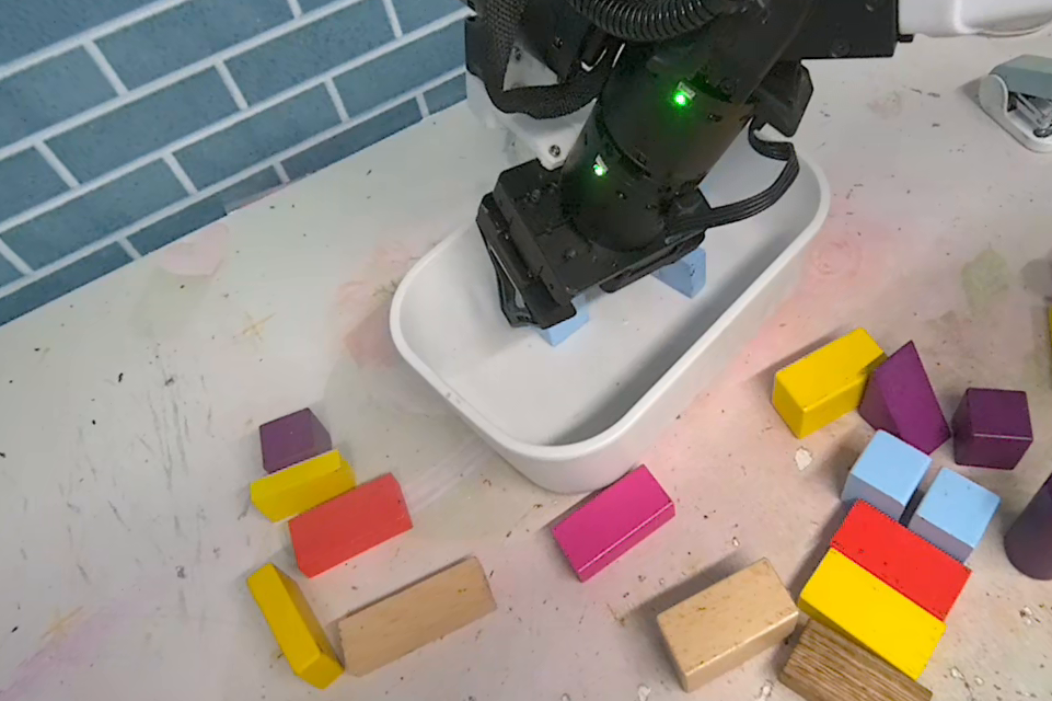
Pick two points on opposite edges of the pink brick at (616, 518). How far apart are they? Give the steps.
Actual size ≈ 5.9 cm
Edges: (565, 556), (661, 486)
Size in the image = √((661 - 565)² + (556 - 486)²) = 119 px
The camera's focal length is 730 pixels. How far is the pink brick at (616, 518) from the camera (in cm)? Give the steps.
Distance = focal length · actual size / size in the image = 730 · 5.9 / 119 = 36.2 cm
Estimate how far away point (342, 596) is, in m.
0.39
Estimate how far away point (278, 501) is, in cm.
40.2
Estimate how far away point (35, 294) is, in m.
0.52
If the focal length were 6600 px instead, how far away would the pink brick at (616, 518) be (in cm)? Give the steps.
Distance = focal length · actual size / size in the image = 6600 · 5.9 / 119 = 327.2 cm
